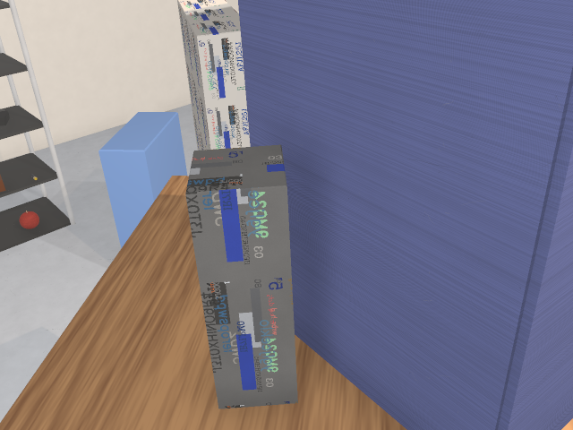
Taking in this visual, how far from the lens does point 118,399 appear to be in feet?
1.623

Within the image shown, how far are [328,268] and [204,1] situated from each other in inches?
13.80

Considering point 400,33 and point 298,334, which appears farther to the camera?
point 298,334

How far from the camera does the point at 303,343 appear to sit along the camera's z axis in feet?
1.786

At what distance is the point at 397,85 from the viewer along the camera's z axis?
0.336 meters

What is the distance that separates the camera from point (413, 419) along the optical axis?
444mm

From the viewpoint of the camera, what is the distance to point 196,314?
23.11 inches

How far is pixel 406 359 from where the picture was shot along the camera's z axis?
16.66 inches

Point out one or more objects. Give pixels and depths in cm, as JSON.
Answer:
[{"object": "box", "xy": [244, 272], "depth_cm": 40.9}]

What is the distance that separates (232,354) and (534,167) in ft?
0.886

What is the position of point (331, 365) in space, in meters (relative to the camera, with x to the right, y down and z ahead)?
(0.041, 0.138, 0.518)

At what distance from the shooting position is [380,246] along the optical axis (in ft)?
1.316

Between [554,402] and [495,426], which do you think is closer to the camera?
[495,426]

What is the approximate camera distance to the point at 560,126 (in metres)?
0.266

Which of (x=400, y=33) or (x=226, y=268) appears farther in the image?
(x=226, y=268)

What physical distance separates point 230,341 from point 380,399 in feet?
0.448

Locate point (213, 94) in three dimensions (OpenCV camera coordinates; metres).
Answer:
(-0.067, -0.111, 0.520)

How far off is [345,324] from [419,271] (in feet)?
0.387
